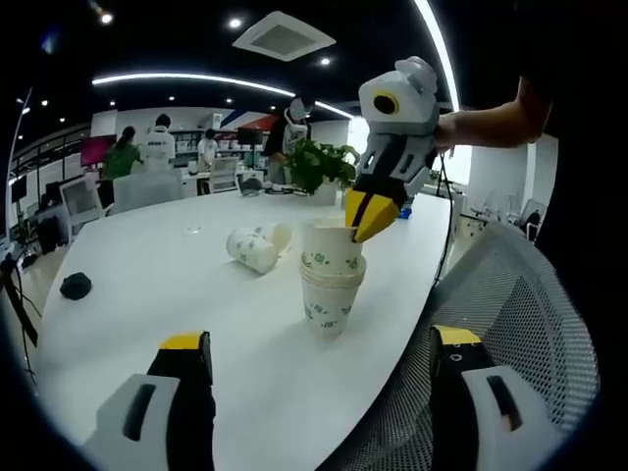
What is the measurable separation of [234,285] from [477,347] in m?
0.339

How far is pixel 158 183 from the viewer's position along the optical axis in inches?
33.81

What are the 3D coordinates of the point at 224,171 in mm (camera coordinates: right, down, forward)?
(-1418, -962, 2787)

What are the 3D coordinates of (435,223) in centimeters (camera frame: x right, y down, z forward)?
(50.1, -5.2, 79.3)

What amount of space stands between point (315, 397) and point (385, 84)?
30.4 centimetres

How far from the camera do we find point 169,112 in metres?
3.379

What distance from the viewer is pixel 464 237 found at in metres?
3.014

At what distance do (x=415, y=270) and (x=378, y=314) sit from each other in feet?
0.593

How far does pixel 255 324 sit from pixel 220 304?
69 millimetres

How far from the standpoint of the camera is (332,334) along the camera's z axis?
9.38 inches

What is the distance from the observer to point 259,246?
1.147 feet

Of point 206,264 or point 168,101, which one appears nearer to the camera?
point 206,264

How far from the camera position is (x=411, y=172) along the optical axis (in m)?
0.173

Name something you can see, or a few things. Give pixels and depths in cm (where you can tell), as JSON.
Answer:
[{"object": "potted plant", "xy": [319, 167], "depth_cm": 83.1}, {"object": "grey mesh chair", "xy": [510, 324]}]

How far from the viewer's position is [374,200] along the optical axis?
0.182 m

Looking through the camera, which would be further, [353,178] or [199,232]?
[353,178]

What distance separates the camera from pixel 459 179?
427.2cm

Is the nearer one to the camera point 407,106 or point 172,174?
point 407,106
